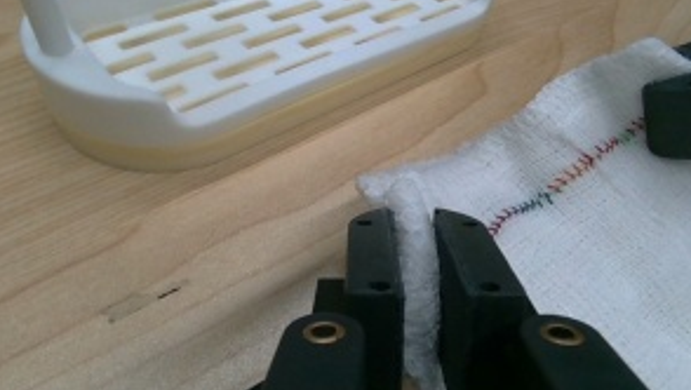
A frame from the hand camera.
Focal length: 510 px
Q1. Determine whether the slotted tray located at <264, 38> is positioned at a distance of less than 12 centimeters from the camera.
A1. no

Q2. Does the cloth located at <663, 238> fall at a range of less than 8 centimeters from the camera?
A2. no

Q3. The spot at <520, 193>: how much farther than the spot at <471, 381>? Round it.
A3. 6 centimeters

